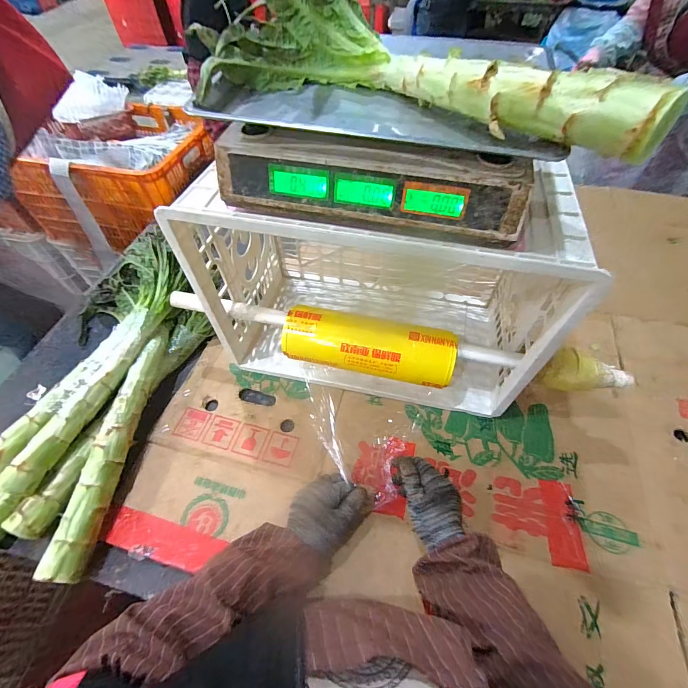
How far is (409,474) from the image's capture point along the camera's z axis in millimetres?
492

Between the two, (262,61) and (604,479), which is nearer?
(262,61)

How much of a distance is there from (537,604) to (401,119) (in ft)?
2.003

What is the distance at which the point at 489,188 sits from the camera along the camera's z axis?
0.321m

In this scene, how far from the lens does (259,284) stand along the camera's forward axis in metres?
0.672

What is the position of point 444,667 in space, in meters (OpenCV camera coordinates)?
(0.069, 0.223, 0.239)

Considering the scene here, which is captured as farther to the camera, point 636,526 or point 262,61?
point 636,526

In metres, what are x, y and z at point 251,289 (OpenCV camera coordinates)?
(-0.172, -0.101, 0.646)

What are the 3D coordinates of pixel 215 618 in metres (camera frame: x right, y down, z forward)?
(-0.128, 0.273, 0.347)

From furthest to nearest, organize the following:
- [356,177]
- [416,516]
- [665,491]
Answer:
[665,491] > [416,516] > [356,177]

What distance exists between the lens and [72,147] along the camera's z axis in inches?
38.70

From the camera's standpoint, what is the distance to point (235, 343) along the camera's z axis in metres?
0.634

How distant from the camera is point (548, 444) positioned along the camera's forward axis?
0.580m

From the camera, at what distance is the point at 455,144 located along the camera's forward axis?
323 millimetres

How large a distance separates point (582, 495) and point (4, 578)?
1096 millimetres

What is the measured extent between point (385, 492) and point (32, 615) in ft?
2.835

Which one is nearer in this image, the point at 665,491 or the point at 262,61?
the point at 262,61

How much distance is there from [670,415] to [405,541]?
51.1 centimetres

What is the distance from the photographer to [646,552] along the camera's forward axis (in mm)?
478

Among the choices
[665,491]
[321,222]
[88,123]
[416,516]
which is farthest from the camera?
[88,123]

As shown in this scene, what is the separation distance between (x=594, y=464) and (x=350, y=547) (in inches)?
15.97

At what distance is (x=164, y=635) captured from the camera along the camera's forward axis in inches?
12.50

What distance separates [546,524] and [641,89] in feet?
1.724
